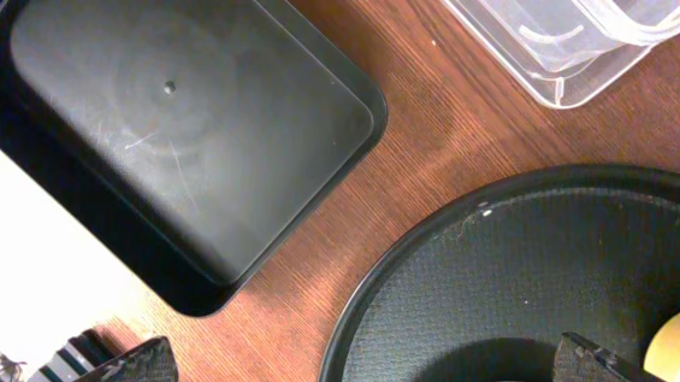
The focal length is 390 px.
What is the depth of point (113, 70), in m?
0.272
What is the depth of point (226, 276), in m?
0.283
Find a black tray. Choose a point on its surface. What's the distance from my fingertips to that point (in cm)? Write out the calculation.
Where the fingertips would meet: pixel (364, 356), depth ≈ 9.5 cm
Black tray: pixel (581, 248), depth ≈ 26.4 cm
Forward = object depth − fingertip depth = 26.4 − 9.5 = 16.9 cm
Right of the fingertips ≈ 14.6 cm
Down from the fingertips ≈ -1.3 cm
Total distance = √(forward² + right² + down²) = √(16.9² + 14.6² + (-1.3)²) = 22.4 cm
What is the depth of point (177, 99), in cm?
27.1
